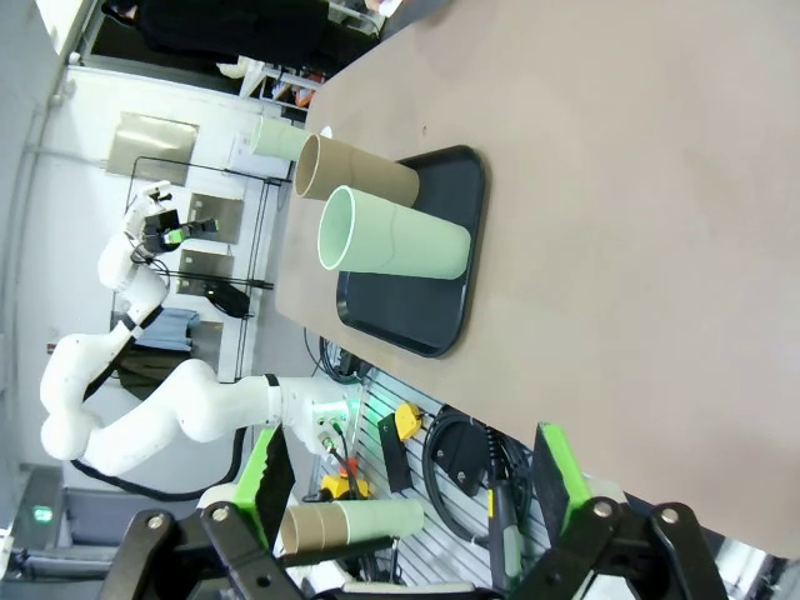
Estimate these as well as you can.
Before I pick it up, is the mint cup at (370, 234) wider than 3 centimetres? Yes
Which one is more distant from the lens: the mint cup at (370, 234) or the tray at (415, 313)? The tray
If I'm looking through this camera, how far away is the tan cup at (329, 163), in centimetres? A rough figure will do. ~53 centimetres
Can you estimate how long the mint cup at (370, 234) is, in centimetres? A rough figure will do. ~17 centimetres
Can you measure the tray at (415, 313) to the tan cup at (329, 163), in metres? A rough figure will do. ~0.22 metres
